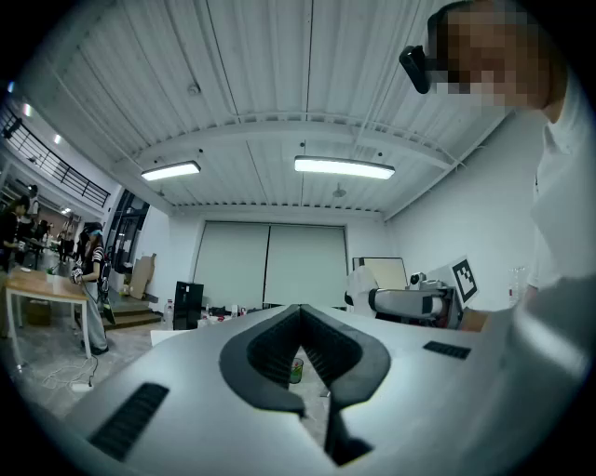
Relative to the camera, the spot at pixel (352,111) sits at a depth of four feet.
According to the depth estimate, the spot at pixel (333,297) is ten feet from the camera.
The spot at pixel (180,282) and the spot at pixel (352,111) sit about twelve feet from each other.
